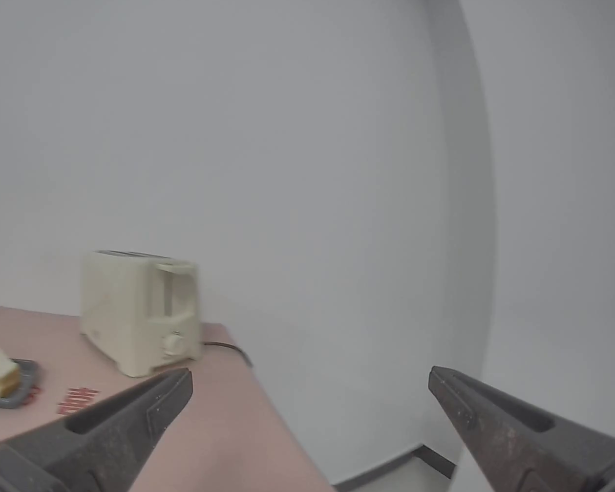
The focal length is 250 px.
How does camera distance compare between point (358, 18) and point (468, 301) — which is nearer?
point (468, 301)

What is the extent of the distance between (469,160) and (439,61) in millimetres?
418

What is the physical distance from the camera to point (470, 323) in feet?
2.033

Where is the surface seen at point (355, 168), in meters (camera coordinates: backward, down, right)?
(-0.677, -0.214, 0.132)

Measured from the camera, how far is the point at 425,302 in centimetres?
62.6

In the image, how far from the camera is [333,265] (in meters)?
0.646

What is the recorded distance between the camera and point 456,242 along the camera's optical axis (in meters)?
0.651

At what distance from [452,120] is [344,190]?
45.2 centimetres

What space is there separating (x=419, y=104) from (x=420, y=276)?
54.6 centimetres

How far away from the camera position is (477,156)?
699 mm

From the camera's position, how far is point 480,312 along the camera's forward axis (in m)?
0.624

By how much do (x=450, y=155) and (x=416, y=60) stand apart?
0.390 meters

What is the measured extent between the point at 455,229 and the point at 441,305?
0.716ft

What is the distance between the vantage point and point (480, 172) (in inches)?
27.21

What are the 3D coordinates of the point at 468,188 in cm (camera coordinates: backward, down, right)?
(-67.4, -17.3, 48.3)

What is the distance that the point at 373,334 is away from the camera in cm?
61.1

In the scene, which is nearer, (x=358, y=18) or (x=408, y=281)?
(x=408, y=281)

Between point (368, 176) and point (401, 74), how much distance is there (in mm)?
418

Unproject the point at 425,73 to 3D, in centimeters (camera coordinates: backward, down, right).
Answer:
(-72.9, -60.6, 40.8)

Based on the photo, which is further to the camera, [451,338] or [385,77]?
[385,77]

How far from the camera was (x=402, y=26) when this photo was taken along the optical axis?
0.762 metres
